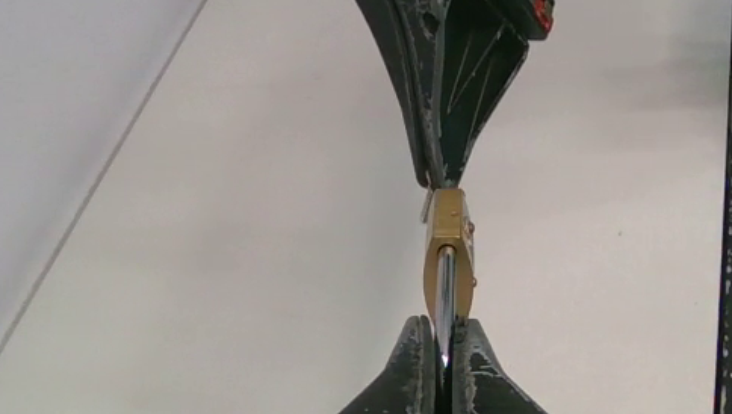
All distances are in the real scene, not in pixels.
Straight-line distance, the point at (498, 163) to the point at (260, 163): 27.4 cm.
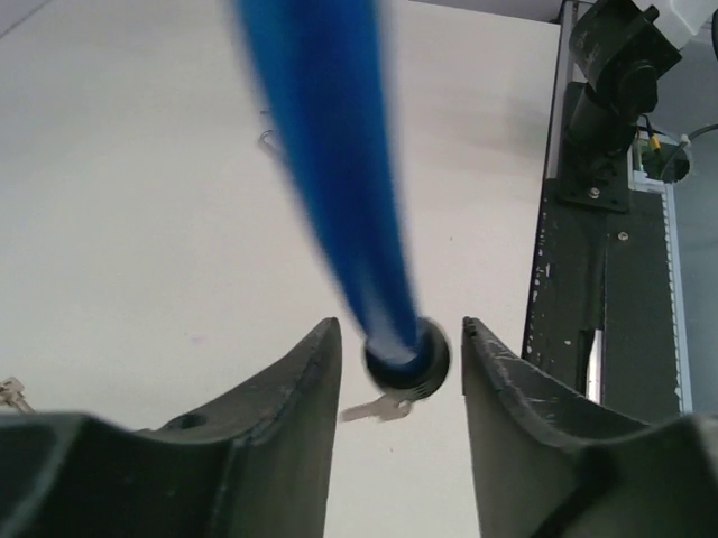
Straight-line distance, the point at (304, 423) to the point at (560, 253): 39.5 cm.
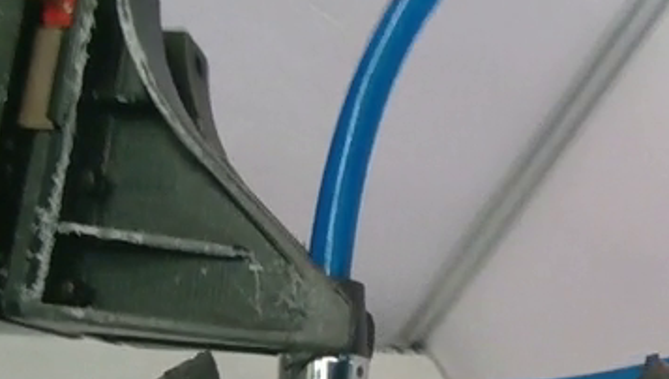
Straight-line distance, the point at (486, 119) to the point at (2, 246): 70.2 cm.
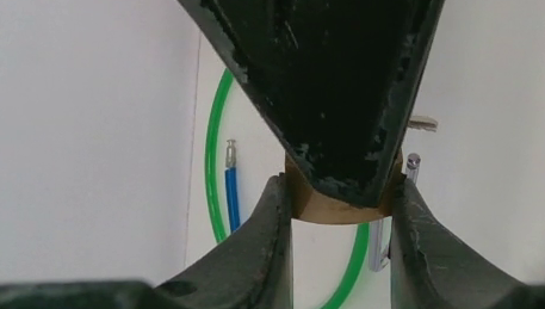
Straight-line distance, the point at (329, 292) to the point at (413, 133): 18.5 cm.
